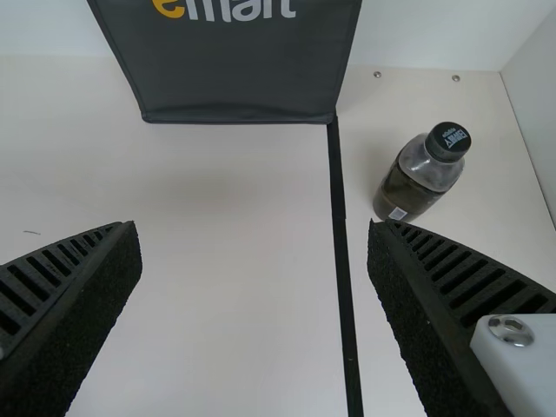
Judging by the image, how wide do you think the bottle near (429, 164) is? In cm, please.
The bottle near (429, 164): about 6 cm.
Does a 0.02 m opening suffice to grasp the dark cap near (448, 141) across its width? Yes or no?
No.
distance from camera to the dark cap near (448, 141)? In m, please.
Estimated at 0.33 m.
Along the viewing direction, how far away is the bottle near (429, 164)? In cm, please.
Somewhere near 35 cm.
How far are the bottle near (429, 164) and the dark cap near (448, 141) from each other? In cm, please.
Best guess: 3 cm.
